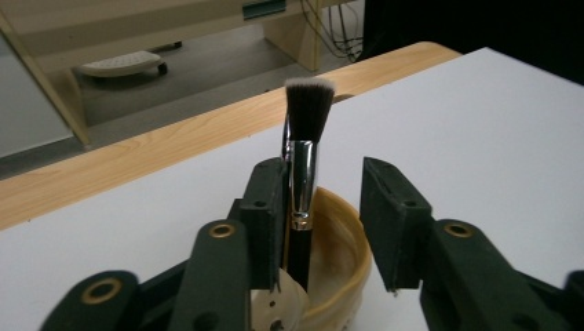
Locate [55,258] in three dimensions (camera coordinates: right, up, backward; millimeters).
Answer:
(-176, -69, -220)

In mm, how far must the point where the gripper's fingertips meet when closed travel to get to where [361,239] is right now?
40

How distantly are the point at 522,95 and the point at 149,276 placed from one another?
1.438ft

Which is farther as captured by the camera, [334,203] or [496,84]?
[496,84]

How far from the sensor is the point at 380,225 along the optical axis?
8.9cm

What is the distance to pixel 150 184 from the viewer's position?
0.27m

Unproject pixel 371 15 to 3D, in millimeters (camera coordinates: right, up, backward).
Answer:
(352, 669, -1332)

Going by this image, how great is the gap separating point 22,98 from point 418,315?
1.37 metres

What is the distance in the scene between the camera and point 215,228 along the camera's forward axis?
7.2 cm

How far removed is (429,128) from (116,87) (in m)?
1.74

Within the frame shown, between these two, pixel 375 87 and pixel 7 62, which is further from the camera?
pixel 7 62

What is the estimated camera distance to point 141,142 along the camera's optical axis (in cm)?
34.3

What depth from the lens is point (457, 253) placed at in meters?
0.06

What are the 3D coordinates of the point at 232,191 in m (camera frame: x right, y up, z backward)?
(-0.053, -0.022, -0.262)

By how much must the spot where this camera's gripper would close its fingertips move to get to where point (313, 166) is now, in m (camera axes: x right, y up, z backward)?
(0.000, 0.007, -0.024)

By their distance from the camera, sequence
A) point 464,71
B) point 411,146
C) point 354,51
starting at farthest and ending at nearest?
point 354,51 > point 464,71 > point 411,146

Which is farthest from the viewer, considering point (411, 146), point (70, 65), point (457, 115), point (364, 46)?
point (364, 46)

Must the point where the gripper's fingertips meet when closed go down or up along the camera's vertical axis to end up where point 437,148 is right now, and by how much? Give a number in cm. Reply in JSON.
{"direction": "up", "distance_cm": 2.4}

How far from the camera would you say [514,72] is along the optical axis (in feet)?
1.31

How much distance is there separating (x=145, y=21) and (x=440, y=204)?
1251mm

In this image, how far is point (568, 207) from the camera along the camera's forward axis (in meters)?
0.24

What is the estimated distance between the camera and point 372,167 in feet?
0.34

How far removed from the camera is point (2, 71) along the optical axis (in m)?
0.96

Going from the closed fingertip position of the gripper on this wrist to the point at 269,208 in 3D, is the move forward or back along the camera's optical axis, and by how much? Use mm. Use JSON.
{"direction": "back", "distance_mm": 37}

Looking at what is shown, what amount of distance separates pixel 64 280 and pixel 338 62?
171.5cm

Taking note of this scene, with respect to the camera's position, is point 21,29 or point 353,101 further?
point 21,29

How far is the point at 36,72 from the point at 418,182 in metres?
1.31
